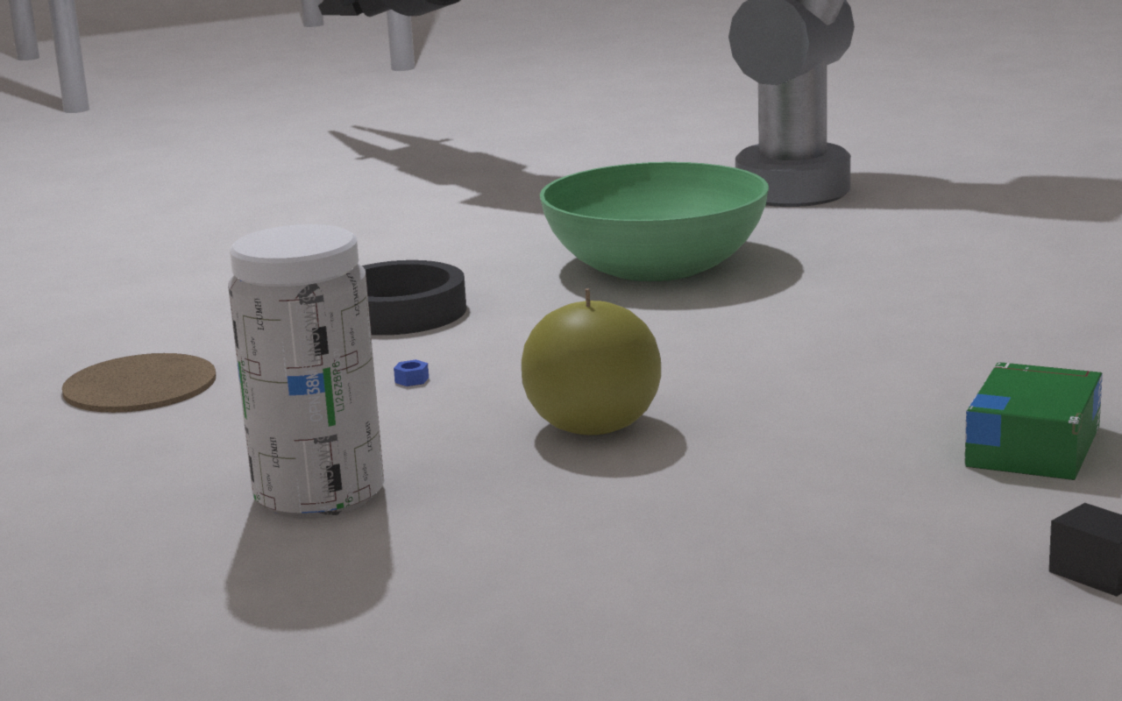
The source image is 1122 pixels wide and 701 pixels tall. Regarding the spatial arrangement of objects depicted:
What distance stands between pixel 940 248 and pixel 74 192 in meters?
0.789

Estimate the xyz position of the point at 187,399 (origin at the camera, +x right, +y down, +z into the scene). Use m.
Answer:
(-0.234, 0.030, 1.135)

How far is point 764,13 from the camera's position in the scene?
144.7cm

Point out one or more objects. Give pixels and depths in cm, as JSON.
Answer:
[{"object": "nut", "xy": [411, 372], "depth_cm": 113.5}, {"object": "block", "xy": [1088, 548], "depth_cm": 83.8}]

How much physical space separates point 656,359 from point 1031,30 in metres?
1.310

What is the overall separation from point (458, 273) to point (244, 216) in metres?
0.337

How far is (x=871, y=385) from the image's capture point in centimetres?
110.0

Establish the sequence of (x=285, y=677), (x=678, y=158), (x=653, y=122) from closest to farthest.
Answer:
(x=285, y=677) < (x=678, y=158) < (x=653, y=122)

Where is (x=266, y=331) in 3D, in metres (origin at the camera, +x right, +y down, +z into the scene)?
(-0.149, -0.010, 0.919)

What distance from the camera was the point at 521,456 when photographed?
1.022 m

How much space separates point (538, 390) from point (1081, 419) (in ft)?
0.964

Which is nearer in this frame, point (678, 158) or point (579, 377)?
point (579, 377)

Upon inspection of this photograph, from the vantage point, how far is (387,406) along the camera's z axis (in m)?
1.107

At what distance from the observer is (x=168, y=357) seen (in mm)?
1201

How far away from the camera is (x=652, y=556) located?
2.939 feet

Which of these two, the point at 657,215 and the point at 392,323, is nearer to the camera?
the point at 392,323

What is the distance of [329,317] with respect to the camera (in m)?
0.920

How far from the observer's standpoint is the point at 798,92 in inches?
57.90
